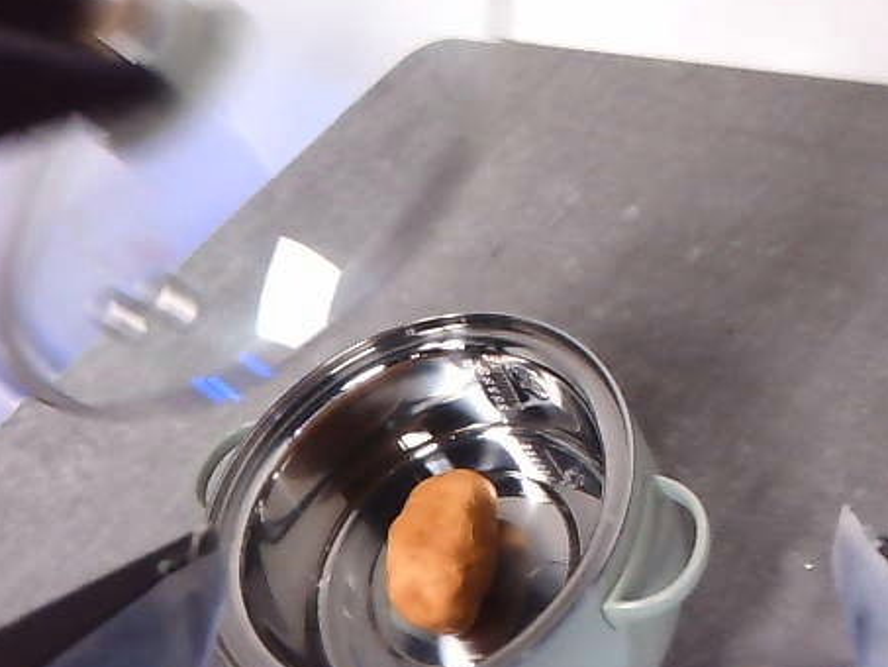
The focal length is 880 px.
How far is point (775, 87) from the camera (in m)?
0.790
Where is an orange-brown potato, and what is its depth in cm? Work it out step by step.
Pixel: (442, 552)
Edge pixels: (424, 631), (461, 470)
Size in pixels = sqrt((461 - 424)^2 + (631 - 470)^2) = 165 px
Real size ≈ 8.9 cm
Depth = focal length * real size / size in pixels = 880 * 8.9 / 165 = 47.5 cm
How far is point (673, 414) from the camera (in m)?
0.599
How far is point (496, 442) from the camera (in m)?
0.553
